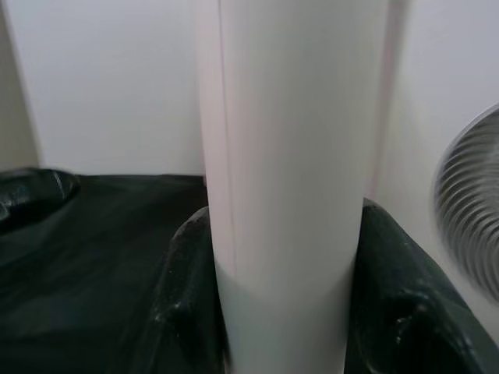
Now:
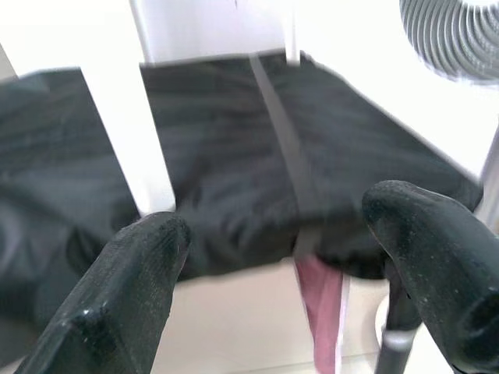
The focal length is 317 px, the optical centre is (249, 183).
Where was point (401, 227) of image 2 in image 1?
on the gripper
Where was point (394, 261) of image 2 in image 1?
on the gripper
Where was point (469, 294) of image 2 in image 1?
on the gripper
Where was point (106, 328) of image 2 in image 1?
on the gripper
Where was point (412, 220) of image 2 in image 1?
on the gripper
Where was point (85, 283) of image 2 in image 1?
on the gripper
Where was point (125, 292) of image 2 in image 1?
on the gripper
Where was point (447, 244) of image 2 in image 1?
on the gripper
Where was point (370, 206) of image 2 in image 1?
on the gripper
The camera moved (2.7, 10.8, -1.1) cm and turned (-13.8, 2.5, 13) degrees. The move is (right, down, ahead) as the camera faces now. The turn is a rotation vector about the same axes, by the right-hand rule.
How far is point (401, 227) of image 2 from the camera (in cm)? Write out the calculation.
Same point in image 1: it moves with the camera, so can't triangulate
Depth ≈ 8.2 cm
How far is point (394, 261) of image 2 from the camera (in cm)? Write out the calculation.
Same point in image 1: it moves with the camera, so can't triangulate
Depth ≈ 8.7 cm
